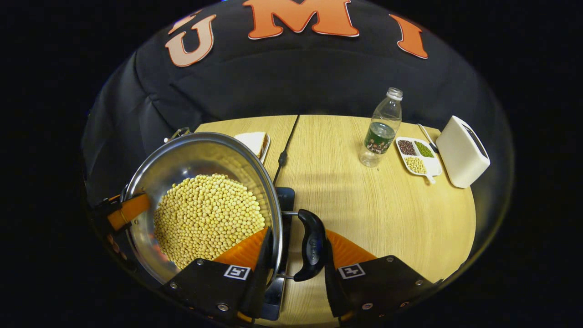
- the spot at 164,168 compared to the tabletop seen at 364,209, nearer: the spot at 164,168
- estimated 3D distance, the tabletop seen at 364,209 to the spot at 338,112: 45.0 cm
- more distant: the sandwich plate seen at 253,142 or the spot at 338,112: the spot at 338,112
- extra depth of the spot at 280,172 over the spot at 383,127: 13.9 cm
